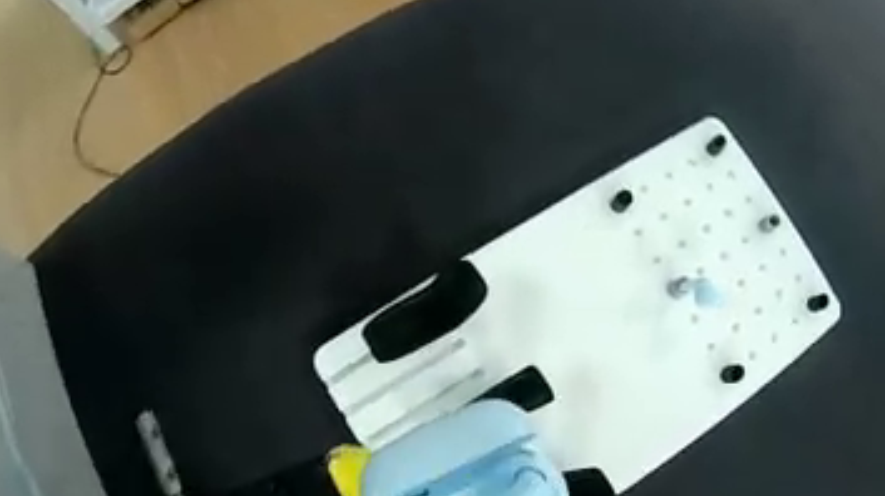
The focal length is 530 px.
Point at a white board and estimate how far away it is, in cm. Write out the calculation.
Location: (582, 306)
Edges: (513, 231), (656, 464)
Span in pixels = √((656 - 513)² + (464 - 231)²) = 273 px
Physical span ≈ 15.5 cm
Depth = focal length × physical span / span in pixels = 530 × 15.5 / 273 = 30.1 cm
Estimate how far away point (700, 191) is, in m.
0.310
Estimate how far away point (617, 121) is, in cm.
31.9
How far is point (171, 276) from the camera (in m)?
0.287
